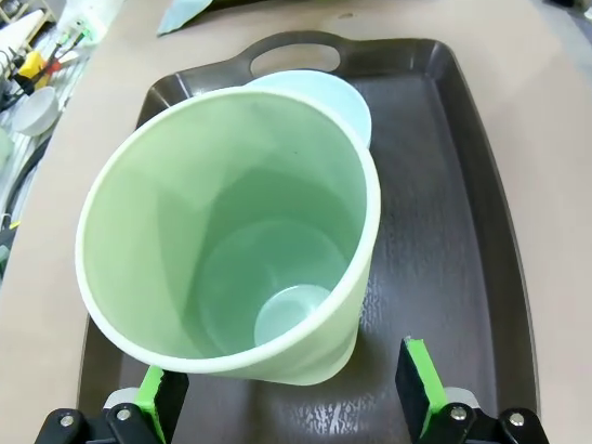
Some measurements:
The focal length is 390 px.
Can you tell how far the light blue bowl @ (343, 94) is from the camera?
0.247 m
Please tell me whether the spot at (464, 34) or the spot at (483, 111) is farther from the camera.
the spot at (464, 34)
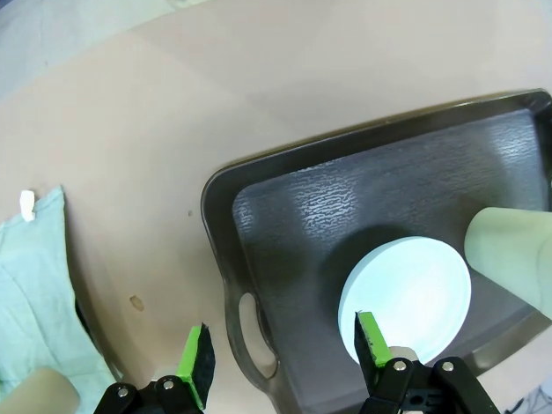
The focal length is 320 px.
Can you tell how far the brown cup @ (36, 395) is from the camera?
0.203 m
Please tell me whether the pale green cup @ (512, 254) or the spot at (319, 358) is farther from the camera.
the spot at (319, 358)
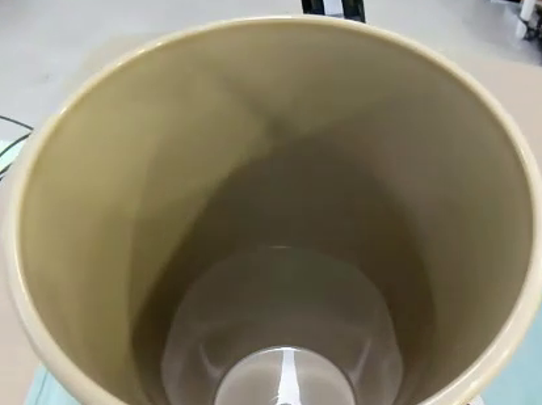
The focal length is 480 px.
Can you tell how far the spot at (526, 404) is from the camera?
0.232 m
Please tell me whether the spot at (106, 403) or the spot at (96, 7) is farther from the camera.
the spot at (96, 7)
